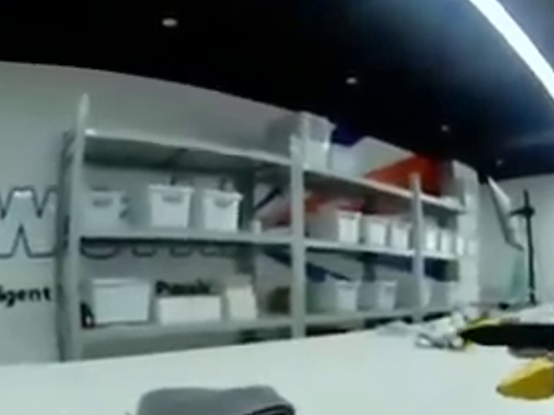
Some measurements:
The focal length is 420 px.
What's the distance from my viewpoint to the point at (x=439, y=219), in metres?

Close to 4.837 m.

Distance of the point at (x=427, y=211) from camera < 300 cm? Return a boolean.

false

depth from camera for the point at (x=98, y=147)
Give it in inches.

Around 94.0 in.

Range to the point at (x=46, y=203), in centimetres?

250.6 cm.

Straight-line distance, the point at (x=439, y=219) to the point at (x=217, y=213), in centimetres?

That's roughly 325.1 cm.

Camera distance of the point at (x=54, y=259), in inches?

97.3 in or so.

